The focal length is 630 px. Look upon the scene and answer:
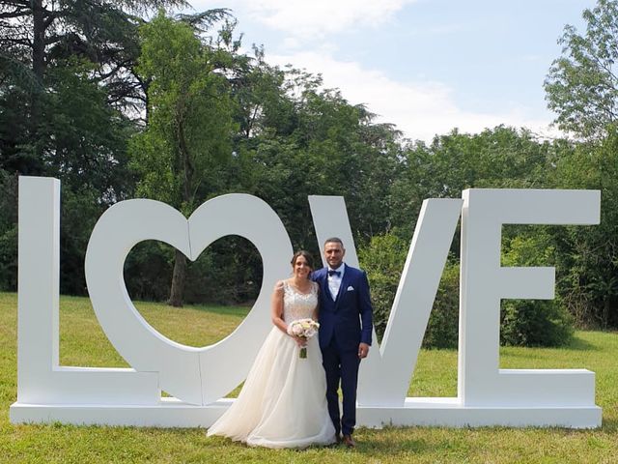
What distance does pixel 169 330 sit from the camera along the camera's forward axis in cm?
1232

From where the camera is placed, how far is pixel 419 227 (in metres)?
6.20

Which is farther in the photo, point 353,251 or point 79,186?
point 79,186

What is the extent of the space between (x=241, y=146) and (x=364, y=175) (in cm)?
703

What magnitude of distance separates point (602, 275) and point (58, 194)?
16.4 m

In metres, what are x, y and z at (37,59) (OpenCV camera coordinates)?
(-9.56, -6.06, 22.33)

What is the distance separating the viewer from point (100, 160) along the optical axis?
22.2m

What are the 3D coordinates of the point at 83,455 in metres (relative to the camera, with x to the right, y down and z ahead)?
(-1.77, 1.76, 4.99)

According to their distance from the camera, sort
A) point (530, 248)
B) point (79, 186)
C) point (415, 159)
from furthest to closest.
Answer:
point (415, 159) > point (79, 186) > point (530, 248)

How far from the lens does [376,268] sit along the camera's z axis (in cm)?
1317

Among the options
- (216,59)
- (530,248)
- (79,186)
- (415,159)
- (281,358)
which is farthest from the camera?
(415,159)

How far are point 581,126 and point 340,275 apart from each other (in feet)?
56.1

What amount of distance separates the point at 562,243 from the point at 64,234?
1471 centimetres

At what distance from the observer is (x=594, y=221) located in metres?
6.12

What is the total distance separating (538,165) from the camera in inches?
838

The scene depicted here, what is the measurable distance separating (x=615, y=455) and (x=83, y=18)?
21.3m

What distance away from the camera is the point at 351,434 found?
542cm

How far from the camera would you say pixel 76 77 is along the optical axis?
21859mm

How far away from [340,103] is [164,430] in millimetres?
23101

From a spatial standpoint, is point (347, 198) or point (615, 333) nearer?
point (615, 333)

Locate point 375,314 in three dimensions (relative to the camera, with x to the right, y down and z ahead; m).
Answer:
(1.30, 1.62, 12.45)

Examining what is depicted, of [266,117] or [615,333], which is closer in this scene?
[615,333]

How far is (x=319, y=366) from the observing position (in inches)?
212
